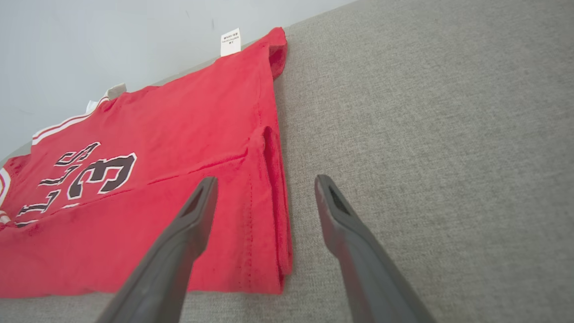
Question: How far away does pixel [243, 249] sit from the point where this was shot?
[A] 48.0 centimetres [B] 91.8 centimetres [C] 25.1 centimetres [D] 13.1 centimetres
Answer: D

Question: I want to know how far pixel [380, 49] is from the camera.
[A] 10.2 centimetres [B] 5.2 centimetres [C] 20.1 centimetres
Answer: C

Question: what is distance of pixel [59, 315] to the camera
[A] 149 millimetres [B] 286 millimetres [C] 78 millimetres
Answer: A

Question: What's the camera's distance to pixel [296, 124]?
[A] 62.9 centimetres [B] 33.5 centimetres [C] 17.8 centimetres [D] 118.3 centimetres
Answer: C

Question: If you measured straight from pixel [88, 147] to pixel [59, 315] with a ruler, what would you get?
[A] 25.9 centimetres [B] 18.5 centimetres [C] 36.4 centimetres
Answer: B

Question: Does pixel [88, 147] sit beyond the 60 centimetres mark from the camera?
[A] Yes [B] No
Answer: B

